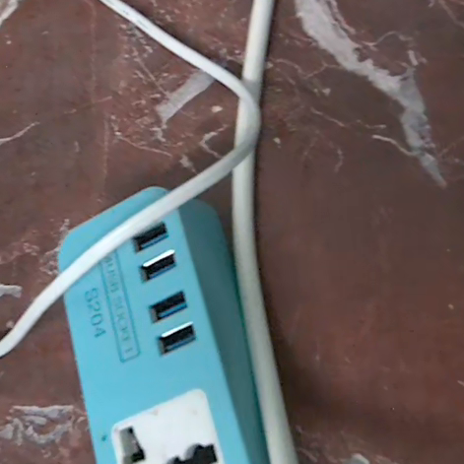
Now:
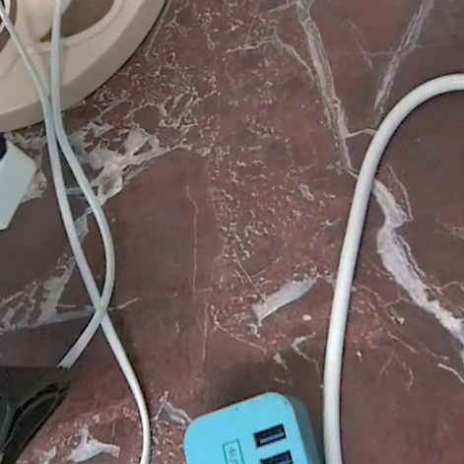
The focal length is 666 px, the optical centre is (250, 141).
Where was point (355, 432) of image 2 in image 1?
[273, 233]
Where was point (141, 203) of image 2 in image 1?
[36, 18]
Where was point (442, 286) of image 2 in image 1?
[376, 40]
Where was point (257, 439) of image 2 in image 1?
[136, 244]
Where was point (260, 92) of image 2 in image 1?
out of view
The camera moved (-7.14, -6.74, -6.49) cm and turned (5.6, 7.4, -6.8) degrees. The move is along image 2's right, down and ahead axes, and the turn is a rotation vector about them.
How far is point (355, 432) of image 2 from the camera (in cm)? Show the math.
Match in image 1: (273, 233)
Lens distortion: small, but non-square pixels can throw off triangulation
Depth by eye ≈ 29.0 cm
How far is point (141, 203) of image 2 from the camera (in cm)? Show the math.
Match in image 1: (36, 18)
Lens distortion: small, but non-square pixels can throw off triangulation
Depth by eye ≈ 35.6 cm
